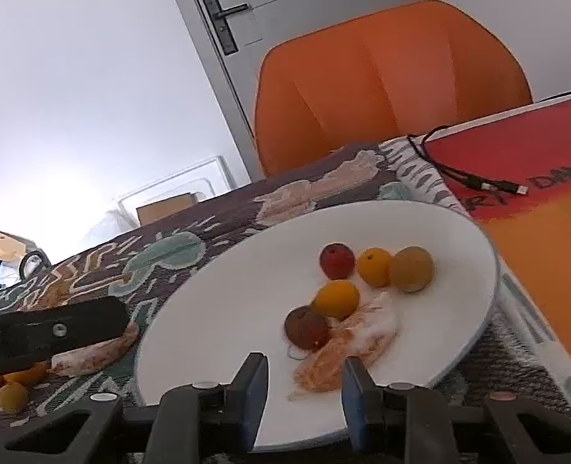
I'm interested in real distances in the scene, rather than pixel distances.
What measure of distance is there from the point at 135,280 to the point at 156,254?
40 millimetres

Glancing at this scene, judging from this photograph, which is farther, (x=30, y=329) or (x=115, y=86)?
(x=115, y=86)

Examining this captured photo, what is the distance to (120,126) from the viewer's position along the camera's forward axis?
171.9cm

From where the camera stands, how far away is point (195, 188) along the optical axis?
180.9cm

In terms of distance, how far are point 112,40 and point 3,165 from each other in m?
0.729

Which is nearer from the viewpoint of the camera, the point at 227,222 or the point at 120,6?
the point at 227,222

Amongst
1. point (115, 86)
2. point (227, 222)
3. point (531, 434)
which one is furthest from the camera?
point (115, 86)

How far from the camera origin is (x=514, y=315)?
0.212 metres

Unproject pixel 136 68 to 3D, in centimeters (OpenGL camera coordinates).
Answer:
(-56.2, 61.9, -163.2)

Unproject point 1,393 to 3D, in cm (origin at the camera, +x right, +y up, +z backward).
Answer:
(-22.9, -12.6, -30.9)

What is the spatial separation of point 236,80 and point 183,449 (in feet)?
5.612

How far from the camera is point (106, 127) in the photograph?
67.64 inches

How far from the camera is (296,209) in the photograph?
44.7 cm

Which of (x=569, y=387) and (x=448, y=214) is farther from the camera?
(x=448, y=214)

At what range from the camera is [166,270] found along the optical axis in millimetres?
445

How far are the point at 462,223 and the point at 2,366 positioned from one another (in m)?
0.234

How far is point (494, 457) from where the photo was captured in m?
0.070

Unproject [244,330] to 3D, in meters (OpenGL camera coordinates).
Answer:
(-0.026, -0.062, -0.290)

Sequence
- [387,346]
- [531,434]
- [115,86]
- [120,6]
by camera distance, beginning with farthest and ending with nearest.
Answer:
1. [115,86]
2. [120,6]
3. [387,346]
4. [531,434]

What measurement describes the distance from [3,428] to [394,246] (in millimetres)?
330

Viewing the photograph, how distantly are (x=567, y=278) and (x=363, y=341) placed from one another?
13.3 cm

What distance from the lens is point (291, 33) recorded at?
1.602 meters

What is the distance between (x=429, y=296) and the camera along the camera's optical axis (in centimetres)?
24.7
